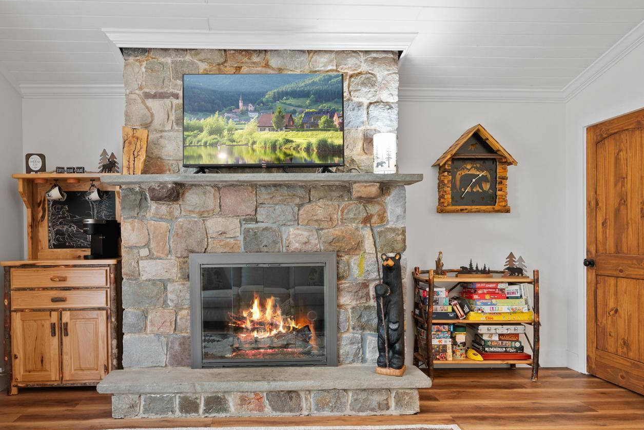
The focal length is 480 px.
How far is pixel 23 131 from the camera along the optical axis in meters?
3.64

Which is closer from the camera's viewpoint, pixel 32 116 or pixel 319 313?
pixel 319 313

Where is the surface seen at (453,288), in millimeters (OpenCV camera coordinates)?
(1043, 609, 4017)

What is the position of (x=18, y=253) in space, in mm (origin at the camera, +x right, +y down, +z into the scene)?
(-2421, 301, 3515)

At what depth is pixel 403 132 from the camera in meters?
4.12

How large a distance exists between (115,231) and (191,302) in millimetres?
975

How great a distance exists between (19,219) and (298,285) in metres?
2.35

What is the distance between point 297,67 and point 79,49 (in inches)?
60.2

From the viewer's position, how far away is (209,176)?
2.77m

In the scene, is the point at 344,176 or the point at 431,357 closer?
the point at 344,176

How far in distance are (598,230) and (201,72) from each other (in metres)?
3.19

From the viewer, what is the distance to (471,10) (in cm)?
316

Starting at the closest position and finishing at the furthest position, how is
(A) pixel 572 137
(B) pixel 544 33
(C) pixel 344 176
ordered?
(C) pixel 344 176, (B) pixel 544 33, (A) pixel 572 137

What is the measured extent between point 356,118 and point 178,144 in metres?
1.20

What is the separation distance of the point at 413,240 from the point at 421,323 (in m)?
0.68

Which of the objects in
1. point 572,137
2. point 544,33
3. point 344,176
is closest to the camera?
point 344,176

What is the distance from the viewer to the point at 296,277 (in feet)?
10.2

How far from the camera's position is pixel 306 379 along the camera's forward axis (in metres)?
2.78

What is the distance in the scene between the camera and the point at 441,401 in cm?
319

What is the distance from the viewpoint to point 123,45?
3.07 metres

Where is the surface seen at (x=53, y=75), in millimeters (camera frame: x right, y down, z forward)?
(-2078, -1078, 3514)

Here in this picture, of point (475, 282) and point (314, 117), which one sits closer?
point (314, 117)

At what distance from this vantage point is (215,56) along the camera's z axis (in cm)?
318
